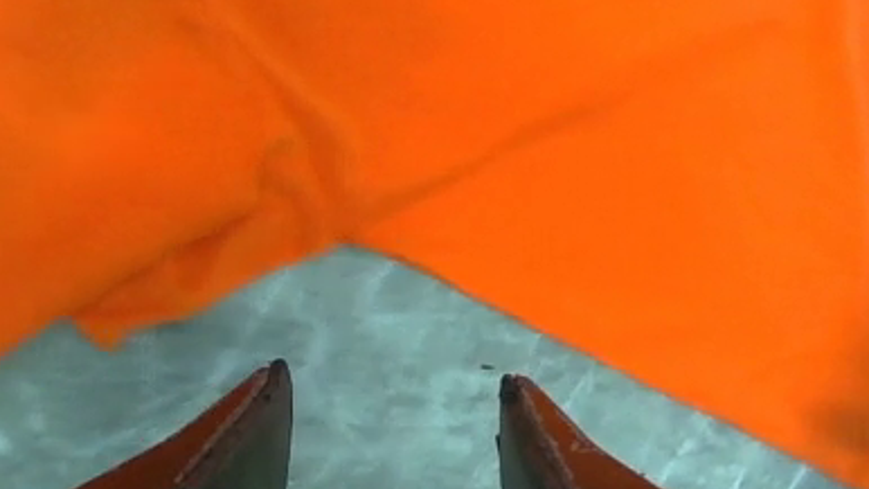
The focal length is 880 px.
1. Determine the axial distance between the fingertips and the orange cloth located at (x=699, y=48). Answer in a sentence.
The fingertips would draw level with the orange cloth located at (x=699, y=48) after a forward move of 20.9 cm.
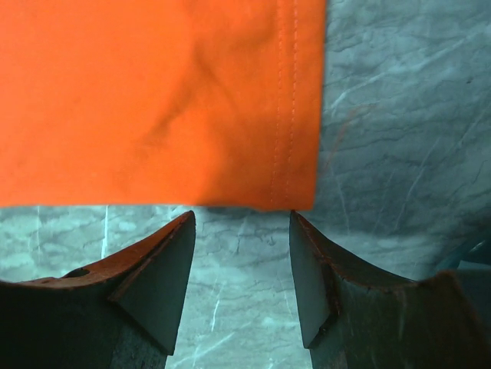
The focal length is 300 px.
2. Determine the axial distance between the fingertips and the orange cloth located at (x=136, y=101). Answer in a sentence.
The fingertips would draw level with the orange cloth located at (x=136, y=101) after a forward move of 3.2 cm.
